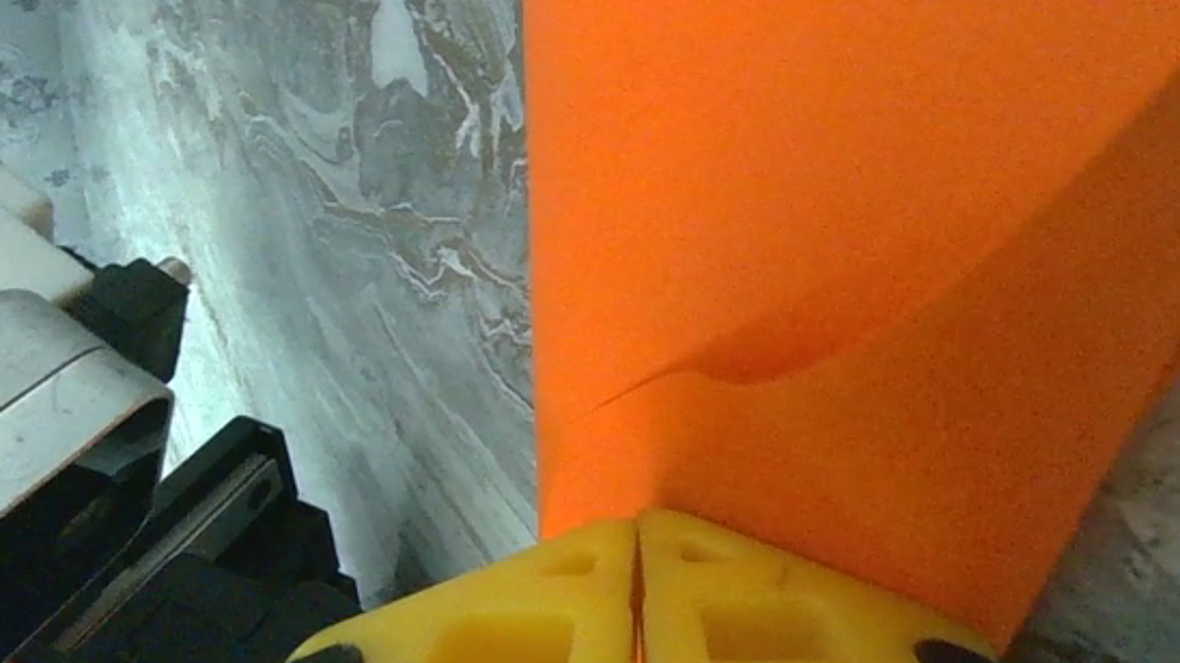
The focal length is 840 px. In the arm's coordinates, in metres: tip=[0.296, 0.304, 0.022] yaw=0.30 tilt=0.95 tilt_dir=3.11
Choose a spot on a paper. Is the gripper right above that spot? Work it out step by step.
Paper: pixel (909, 175)
Spot straight below the gripper: (685, 534)
Gap right in the image ≈ 0.032 m
Gap up in the image ≈ 0.045 m
Image right, in the arm's axes = (cos(yaw), sin(yaw)) = (cos(0.30), sin(0.30)) = (0.955, 0.296)
Image up, in the arm's axes = (-sin(yaw), cos(yaw)) = (-0.296, 0.955)
Move = gap right * image right + gap up * image up = 0.032 * (0.955, 0.296) + 0.045 * (-0.296, 0.955) = (0.017, 0.052) m
Goal = tip + move = (0.296, 0.304) + (0.017, 0.052) = (0.313, 0.356) m
Length of the move = sqrt(0.017^2 + 0.052^2) = 0.055 m
Lined up (within 0.02 m)? 0.055 >= 0.02, so no
